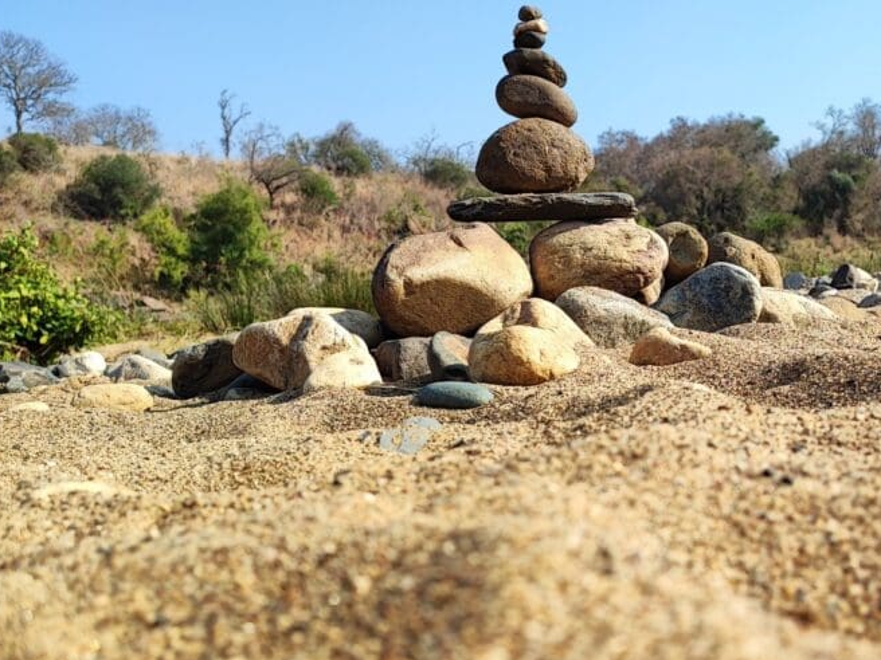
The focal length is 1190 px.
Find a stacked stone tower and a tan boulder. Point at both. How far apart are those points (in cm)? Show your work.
Stacked stone tower: at (537, 145), depth ~ 205.0 cm
Tan boulder: at (447, 281), depth ~ 177.3 cm
Offset in the image plane ~ 30.9 cm
Depth offset = 205.0 - 177.3 = 27.7 cm
Total distance = sqrt(offset in the image plane**2 + depth offset**2) = sqrt(30.9**2 + 27.7**2) = 41.5 cm
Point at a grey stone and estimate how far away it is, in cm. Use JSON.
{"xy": [544, 208], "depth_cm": 204.5}
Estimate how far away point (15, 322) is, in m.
2.16
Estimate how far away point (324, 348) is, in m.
1.66
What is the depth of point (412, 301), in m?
1.77
